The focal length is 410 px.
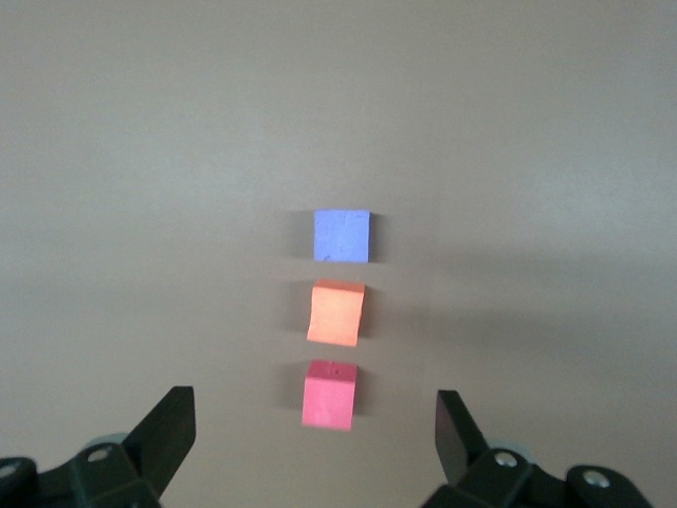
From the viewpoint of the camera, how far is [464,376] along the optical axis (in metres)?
0.532

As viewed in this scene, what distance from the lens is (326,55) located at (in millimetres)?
497

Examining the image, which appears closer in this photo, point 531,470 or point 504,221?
point 531,470

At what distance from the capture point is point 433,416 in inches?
21.26

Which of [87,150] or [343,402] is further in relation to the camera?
[87,150]

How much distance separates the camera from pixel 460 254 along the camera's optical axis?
0.515 metres

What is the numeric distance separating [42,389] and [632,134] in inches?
33.00

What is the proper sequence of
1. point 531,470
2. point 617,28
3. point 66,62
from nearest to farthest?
point 531,470, point 617,28, point 66,62

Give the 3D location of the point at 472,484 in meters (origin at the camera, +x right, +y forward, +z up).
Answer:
(0.030, 0.094, -0.052)

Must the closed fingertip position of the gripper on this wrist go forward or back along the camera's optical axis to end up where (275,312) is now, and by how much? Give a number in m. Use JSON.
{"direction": "forward", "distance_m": 0.372}

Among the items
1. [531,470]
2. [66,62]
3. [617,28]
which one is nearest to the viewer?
[531,470]

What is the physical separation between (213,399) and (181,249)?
0.208 metres

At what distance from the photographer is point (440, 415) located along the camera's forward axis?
143 mm

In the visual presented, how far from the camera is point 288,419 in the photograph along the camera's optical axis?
55.2cm

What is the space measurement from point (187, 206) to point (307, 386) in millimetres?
273

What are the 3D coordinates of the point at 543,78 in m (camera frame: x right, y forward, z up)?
(0.241, 0.486, 0.215)

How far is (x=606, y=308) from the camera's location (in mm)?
512

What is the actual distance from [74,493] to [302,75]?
0.492 meters

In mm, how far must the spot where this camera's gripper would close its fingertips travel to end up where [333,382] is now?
329

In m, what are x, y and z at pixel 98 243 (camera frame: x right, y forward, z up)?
(-0.322, 0.539, 0.019)

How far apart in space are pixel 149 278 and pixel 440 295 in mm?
381

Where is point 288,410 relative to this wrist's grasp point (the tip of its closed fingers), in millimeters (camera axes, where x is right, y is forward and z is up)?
(-62, 386, -142)

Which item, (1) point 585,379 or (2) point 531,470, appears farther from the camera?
(1) point 585,379

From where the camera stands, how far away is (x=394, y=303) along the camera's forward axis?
0.527 meters

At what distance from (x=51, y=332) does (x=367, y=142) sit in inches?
19.60

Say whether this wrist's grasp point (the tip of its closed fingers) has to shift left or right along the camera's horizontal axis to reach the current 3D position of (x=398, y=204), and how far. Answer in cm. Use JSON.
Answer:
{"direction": "right", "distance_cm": 8.1}

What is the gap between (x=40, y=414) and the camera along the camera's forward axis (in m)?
0.572
